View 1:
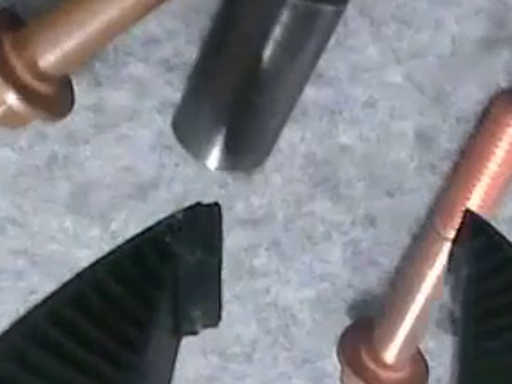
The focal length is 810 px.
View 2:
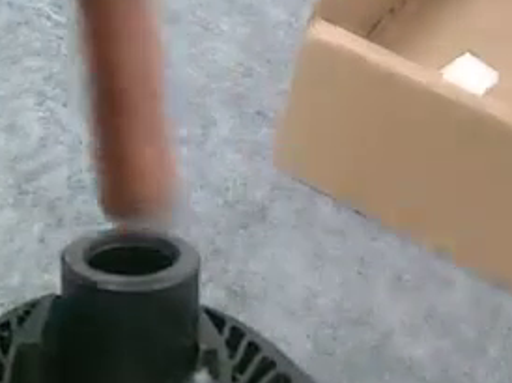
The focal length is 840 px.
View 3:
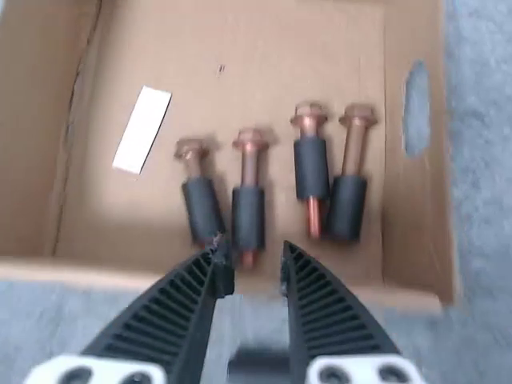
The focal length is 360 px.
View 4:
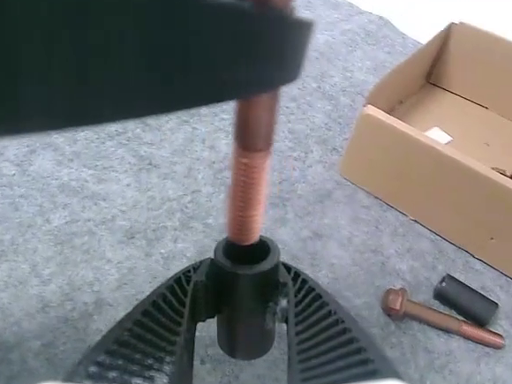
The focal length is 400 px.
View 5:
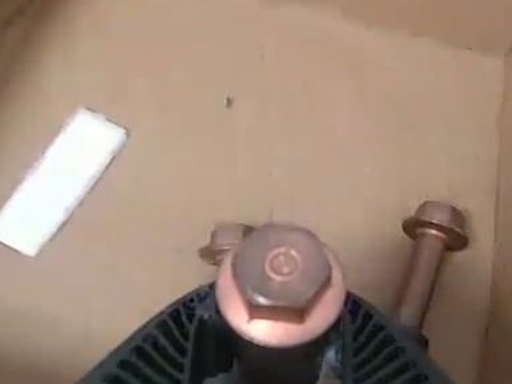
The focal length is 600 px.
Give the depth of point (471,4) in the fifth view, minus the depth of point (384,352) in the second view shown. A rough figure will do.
-75 mm
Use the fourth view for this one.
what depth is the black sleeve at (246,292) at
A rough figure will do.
about 113 mm
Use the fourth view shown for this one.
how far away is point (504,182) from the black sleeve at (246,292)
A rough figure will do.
about 201 mm
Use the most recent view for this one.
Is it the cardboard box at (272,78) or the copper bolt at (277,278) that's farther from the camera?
the cardboard box
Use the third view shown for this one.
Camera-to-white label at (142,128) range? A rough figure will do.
about 214 mm
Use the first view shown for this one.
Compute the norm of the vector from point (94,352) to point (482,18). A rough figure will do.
about 83 mm
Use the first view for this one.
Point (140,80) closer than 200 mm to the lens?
yes
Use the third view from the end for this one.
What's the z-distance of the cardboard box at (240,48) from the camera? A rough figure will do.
about 225 mm
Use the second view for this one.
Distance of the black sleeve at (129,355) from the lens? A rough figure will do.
about 119 mm
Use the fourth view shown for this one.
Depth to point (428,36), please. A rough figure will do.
about 467 mm
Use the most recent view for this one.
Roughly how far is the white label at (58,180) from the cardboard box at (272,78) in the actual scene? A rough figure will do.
about 82 mm
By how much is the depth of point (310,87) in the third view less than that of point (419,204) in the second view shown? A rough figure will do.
90 mm
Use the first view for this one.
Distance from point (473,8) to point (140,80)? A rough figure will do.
about 59 mm
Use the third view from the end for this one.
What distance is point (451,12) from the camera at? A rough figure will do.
about 230 mm
